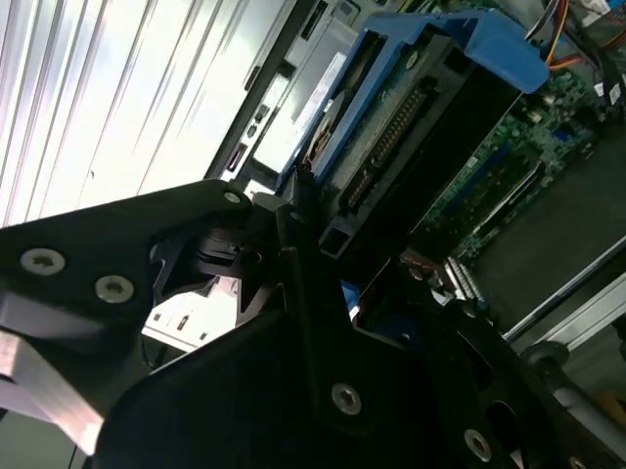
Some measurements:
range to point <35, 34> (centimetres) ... 41
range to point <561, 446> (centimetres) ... 8
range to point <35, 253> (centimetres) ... 7
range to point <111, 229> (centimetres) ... 8
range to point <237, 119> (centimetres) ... 28
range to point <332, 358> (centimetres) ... 7
